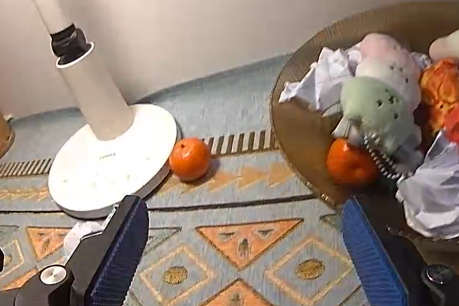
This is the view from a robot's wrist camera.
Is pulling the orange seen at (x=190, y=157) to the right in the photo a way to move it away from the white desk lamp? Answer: Yes.
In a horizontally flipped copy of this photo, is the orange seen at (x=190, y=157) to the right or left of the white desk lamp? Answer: Left.
